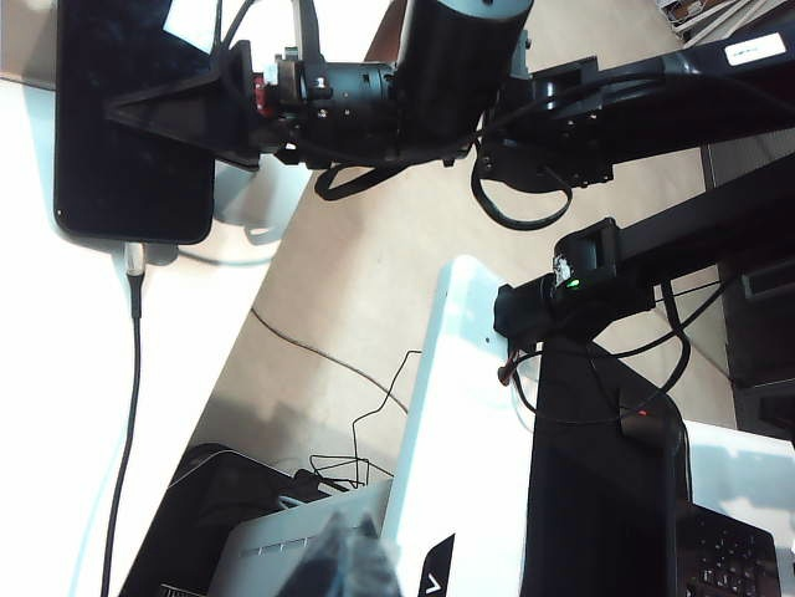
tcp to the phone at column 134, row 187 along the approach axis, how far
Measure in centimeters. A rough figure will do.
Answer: around 25 cm
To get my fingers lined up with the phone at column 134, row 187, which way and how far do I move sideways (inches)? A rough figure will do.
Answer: left by 6 in
